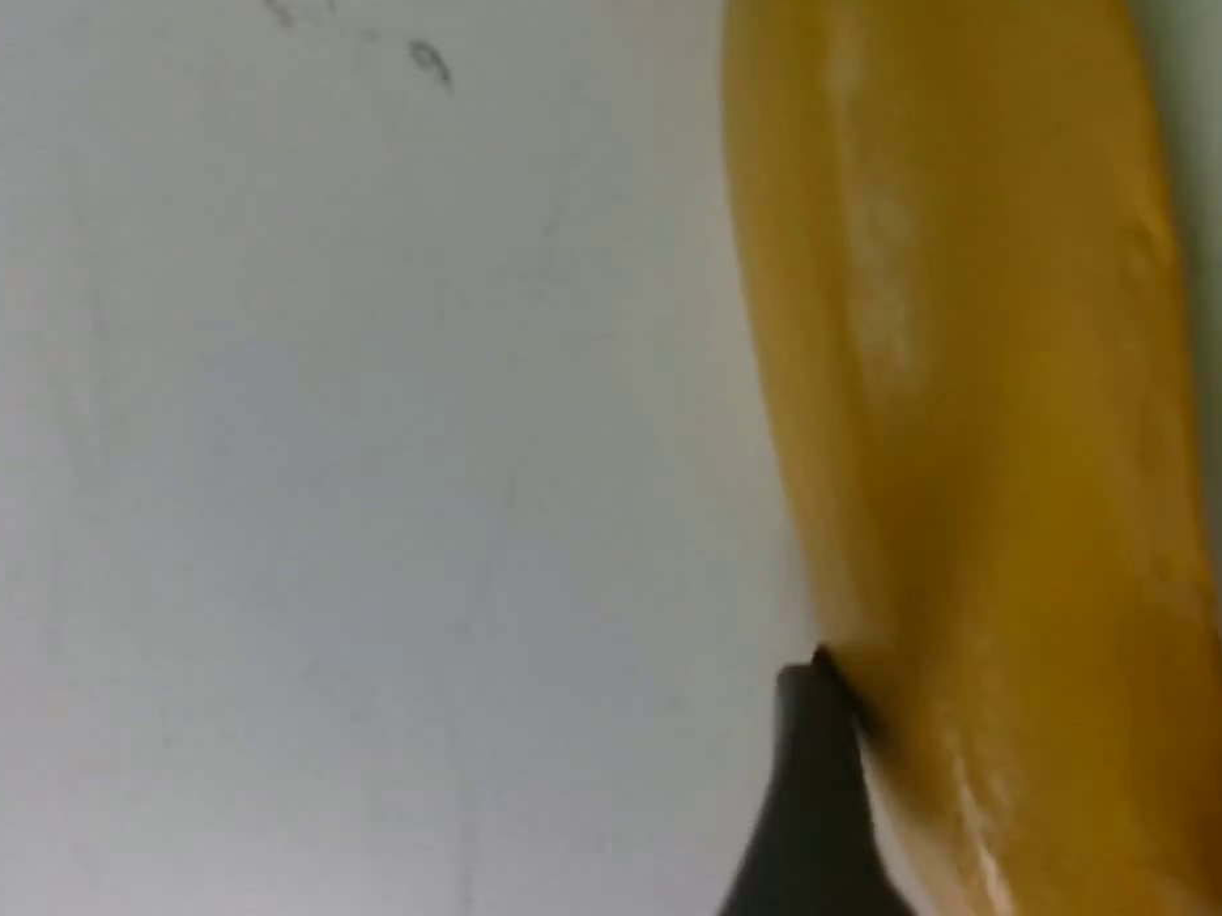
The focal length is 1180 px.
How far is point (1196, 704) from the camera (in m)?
0.105
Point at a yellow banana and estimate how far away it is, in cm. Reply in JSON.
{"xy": [971, 366], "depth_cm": 10.2}
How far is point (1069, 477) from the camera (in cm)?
10.3
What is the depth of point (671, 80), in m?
0.116
